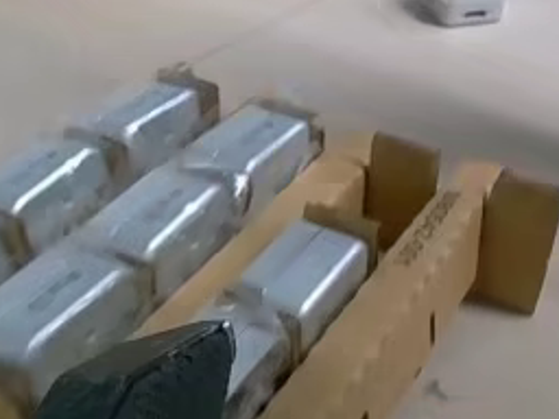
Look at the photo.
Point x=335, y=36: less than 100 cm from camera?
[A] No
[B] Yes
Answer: B
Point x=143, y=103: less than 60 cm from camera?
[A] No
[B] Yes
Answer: B
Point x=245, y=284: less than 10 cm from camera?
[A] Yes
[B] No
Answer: B
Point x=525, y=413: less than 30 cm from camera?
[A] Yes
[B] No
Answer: A
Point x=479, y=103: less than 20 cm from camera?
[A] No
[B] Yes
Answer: A
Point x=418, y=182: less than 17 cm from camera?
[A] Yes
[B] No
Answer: B
